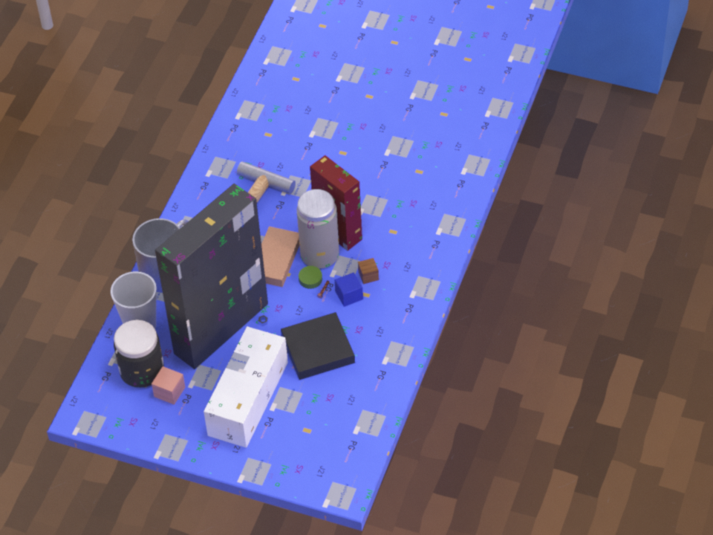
(1) Between the box at (213, 276) and the point at (223, 197), how far is it?
Solution: approx. 0.4 feet
(2) Does the camera see the cup at (135, 297) from a shorter distance than the point at (529, 206)?
Solution: yes
(3) Report the point-to-point distance between the jar at (318, 228) and the point at (175, 293).
Solution: approx. 1.0 feet
(4) How far apart are the cup at (135, 297) and the point at (152, 257) in real space, point to point?
Solution: approx. 0.3 feet
(5) Work out how far the jar at (318, 228) is from the camera's viewpoint.
Solution: approx. 11.4 feet
(6) Of the box at (213, 276) and the point at (88, 342), which has the smaller depth?
Solution: the box at (213, 276)
(7) How far from the camera would you say the point at (175, 293) is?
Solution: approx. 10.8 feet
(8) How far from the camera would you say the point at (152, 257) is?
Solution: approx. 11.4 feet
